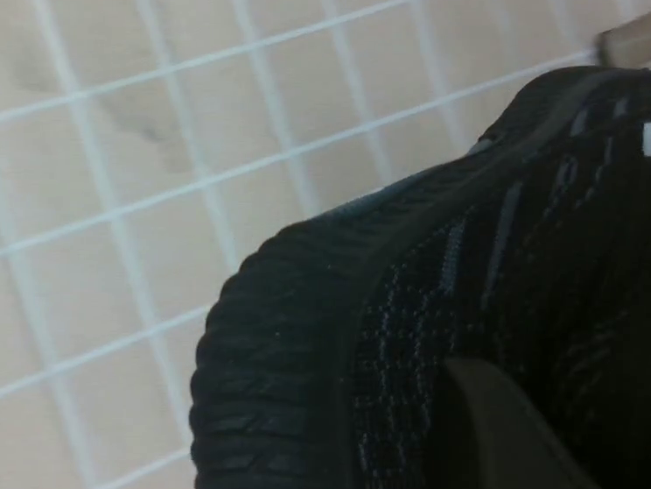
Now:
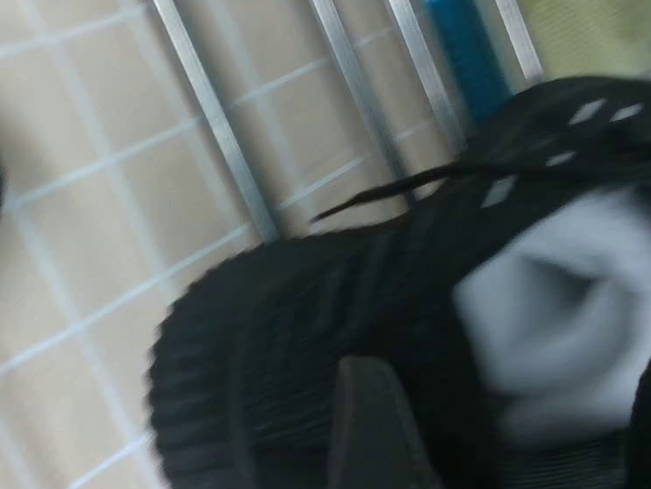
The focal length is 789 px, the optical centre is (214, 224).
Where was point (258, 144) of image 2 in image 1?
out of view
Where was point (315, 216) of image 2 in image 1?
out of view
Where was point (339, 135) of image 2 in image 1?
out of view
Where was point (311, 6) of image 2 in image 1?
out of view
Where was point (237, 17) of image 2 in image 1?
out of view
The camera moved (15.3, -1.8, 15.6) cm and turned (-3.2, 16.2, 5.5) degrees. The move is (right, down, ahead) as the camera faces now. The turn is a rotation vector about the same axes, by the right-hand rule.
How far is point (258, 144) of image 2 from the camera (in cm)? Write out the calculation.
Same point in image 1: out of view, so can't triangulate
Estimated depth ≈ 33.2 cm
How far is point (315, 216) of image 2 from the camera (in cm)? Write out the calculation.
Same point in image 1: out of view, so can't triangulate
Estimated depth ≈ 34.4 cm
